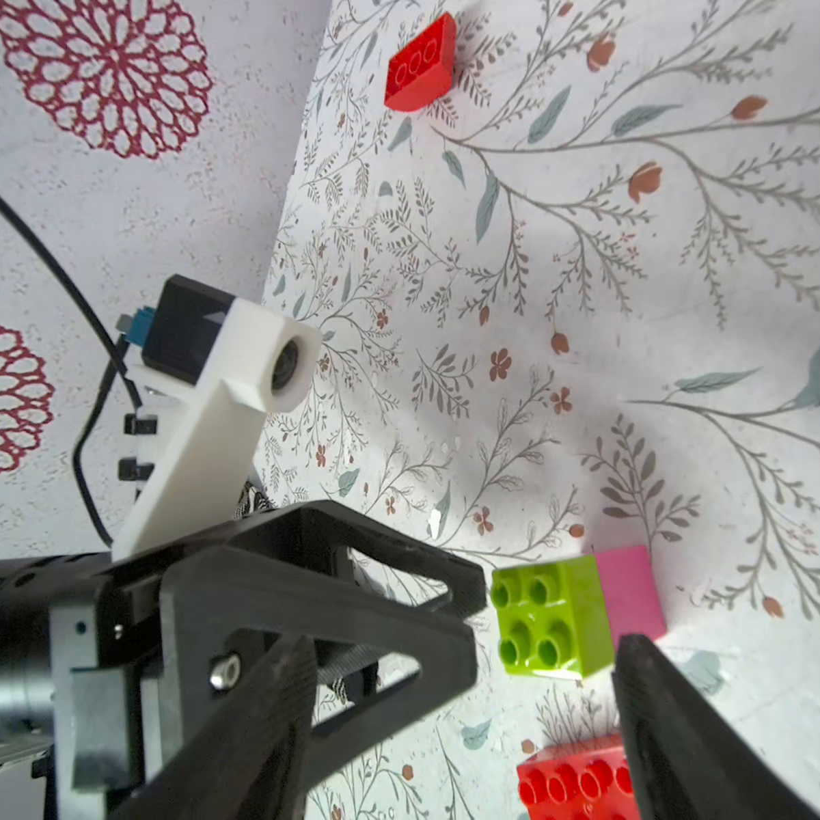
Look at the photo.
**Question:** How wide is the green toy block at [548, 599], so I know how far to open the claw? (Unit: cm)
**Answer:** 3.5 cm.

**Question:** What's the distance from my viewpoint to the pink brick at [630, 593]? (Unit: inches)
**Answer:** 6.5 in.

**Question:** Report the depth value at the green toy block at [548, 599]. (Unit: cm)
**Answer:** 14.5 cm.

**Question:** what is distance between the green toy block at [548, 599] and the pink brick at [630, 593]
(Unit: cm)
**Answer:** 3.9 cm.

